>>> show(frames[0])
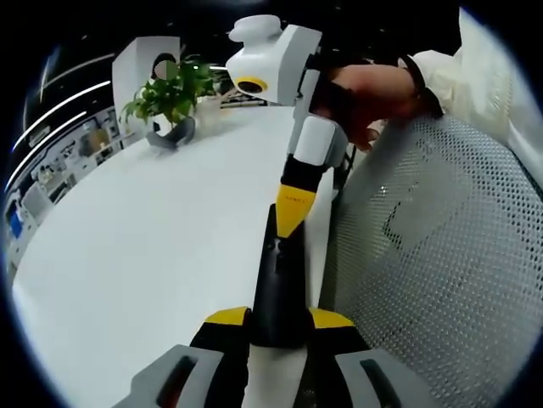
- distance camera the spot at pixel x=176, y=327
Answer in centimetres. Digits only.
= 10.4
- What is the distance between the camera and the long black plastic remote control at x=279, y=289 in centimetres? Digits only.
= 12.0
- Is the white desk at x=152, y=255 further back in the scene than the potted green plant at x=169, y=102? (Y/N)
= N
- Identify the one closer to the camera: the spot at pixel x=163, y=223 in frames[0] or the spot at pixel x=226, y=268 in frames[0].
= spot at pixel x=226, y=268 in frames[0]
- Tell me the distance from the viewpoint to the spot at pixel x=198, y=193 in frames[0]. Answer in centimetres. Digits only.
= 24.7
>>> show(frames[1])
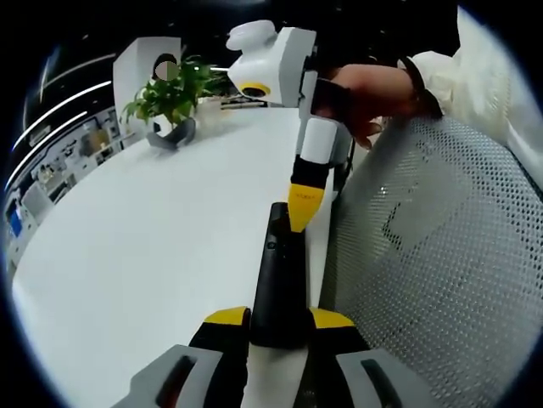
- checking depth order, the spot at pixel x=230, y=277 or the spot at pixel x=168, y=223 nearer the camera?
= spot at pixel x=230, y=277
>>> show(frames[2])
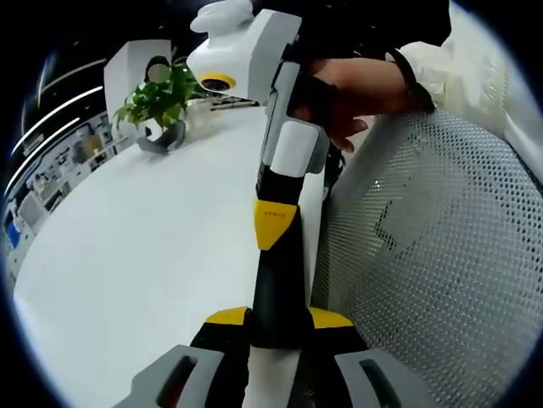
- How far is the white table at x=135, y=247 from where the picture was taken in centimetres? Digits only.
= 16.7
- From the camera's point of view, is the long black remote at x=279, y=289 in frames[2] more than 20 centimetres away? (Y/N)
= N
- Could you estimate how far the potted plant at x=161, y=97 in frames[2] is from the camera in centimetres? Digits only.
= 38.0
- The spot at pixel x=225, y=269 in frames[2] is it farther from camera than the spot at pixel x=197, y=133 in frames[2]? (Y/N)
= N
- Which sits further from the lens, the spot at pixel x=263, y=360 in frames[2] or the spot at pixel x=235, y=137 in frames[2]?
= spot at pixel x=235, y=137 in frames[2]
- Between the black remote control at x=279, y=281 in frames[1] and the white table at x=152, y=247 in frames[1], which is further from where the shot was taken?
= white table
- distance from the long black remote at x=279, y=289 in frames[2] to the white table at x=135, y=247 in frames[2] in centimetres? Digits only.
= 18.5
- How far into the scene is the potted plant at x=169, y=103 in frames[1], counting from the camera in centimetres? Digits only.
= 41.6
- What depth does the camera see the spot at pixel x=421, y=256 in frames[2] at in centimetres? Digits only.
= 7.9
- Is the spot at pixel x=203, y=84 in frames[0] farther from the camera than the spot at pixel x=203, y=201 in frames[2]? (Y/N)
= Y
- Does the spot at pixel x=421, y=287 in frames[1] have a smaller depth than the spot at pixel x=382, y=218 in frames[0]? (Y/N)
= Y
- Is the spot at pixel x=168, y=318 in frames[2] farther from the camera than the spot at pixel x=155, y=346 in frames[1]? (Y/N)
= Y
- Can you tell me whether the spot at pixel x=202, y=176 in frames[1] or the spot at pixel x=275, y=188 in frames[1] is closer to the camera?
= spot at pixel x=275, y=188 in frames[1]
